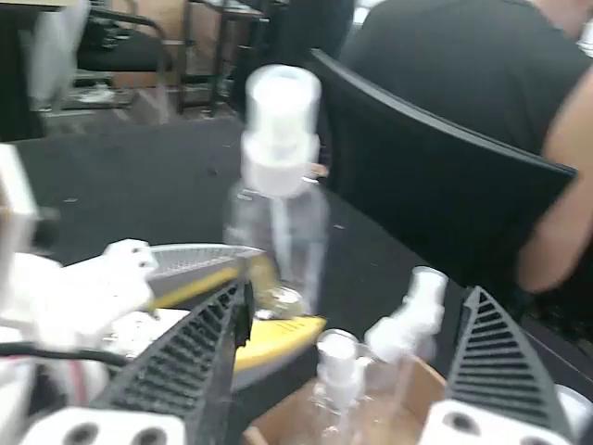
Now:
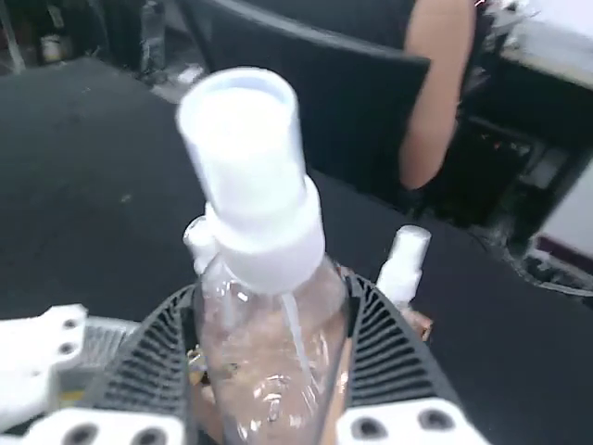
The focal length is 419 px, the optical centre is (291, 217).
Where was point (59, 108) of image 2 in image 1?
[201, 159]
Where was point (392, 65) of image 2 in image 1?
[537, 174]
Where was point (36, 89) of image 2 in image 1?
[185, 138]
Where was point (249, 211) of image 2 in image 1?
moved
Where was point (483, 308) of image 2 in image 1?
out of view
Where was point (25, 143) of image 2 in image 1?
[167, 187]
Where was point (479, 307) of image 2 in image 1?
out of view
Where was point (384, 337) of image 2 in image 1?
on the gripper
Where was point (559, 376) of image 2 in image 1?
out of view
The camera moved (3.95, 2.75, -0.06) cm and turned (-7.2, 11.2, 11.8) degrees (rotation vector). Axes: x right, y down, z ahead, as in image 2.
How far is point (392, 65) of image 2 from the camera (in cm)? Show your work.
In image 1: (537, 174)
Lens distortion: small
Corrected for the turn = (537, 174) rotated by (7.2, -11.2, -11.8) degrees = (424, 87)
Shift in x = 424 − 392 = 32 px
Pixels from centre = 424 − 291 = 133 px
Depth = (focal length × move right − pixels from centre × move ahead) ÷ shift = (419 × 3.95 − 133 × (-0.06)) ÷ 32 = (1655.05 − (-7.98)) ÷ 32 = 1663.03 ÷ 32 = 52.0 cm
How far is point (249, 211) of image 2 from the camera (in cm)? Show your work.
In image 1: it moved, so can't triangulate
Depth by eye ≈ 8.4 cm
